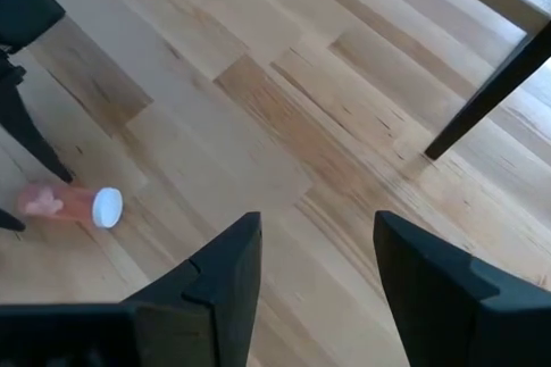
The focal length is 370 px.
(1) Suppose the picture is rotated 180 degrees. Which side of the gripper would the white cap at pixel column 108, row 198 then be on, right or left?
(a) left
(b) right
Solution: (b)
(2) Annotating this image, I draw a line starting at the white cap at pixel column 108, row 198 and ending at the gripper. Does it head right or left?
(a) right
(b) left
Solution: (a)
